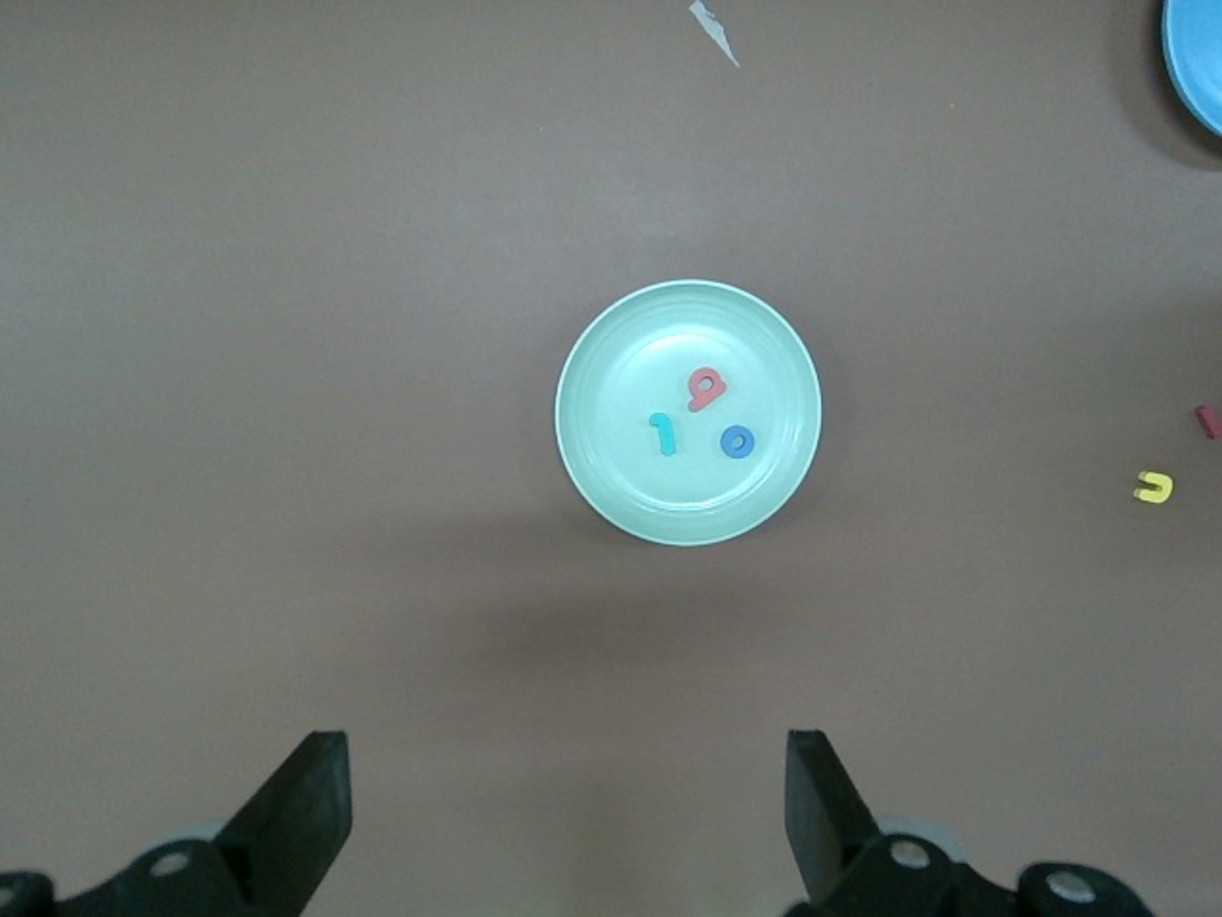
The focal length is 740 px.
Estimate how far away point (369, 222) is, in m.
0.55
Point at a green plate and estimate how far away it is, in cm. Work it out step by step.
Pixel: (684, 463)
Opposite edges: (556, 413), (820, 413)
Apparent span = 820 - 556 = 264 px
Physical span ~ 19.6 cm
Depth = focal length * physical span / apparent span = 740 * 19.6 / 264 = 54.9 cm
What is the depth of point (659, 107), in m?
0.54
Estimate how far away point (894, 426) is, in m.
0.58
